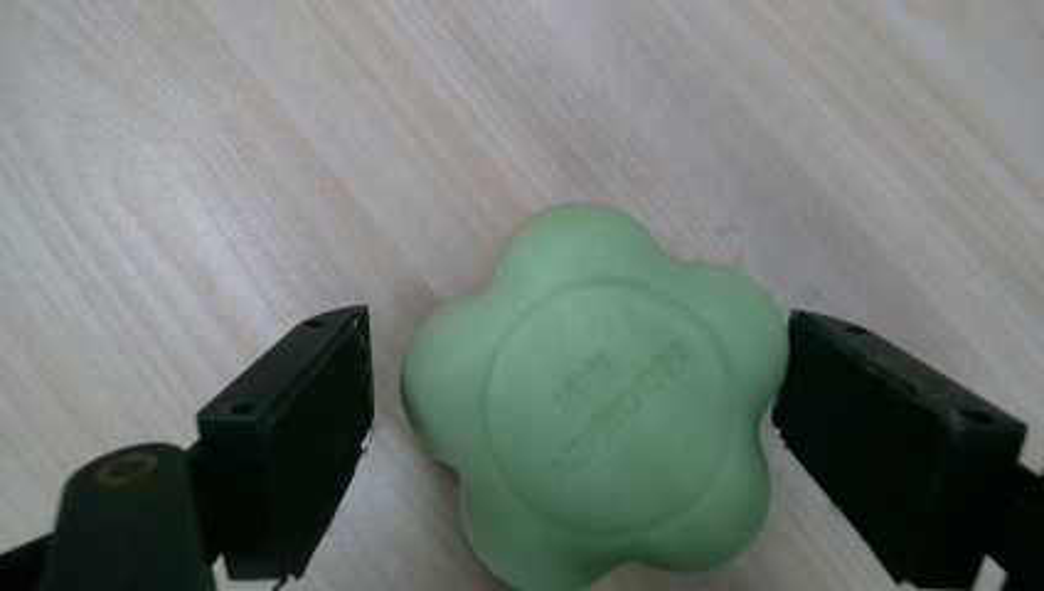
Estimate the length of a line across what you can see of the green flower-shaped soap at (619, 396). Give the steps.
Physical size ≈ 6.0 cm
Edge pixels: (402, 396), (774, 396)
Size in the image = 774 - 402 = 372 px
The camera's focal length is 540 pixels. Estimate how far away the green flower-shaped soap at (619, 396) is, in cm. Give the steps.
Distance from the camera = focal length × physical size / size in the image = 540 × 6.0 / 372 = 8.7 cm
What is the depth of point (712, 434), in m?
0.082
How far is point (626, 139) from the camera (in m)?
0.118
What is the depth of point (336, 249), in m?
0.116
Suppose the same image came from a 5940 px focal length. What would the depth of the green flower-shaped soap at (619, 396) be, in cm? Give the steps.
Distance from the camera = focal length × physical size / size in the image = 5940 × 6.0 / 372 = 95.8 cm
